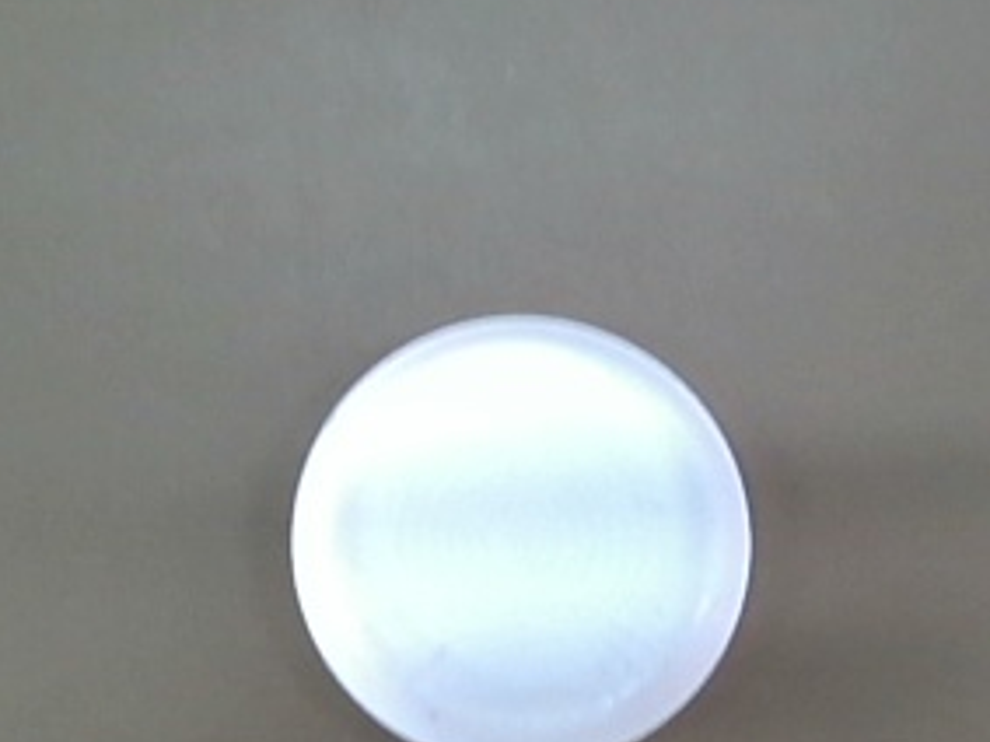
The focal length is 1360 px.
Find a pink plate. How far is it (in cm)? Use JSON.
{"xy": [522, 547], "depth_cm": 55.3}
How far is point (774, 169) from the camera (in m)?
0.533
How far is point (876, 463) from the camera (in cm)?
55.3
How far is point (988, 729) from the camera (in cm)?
57.3
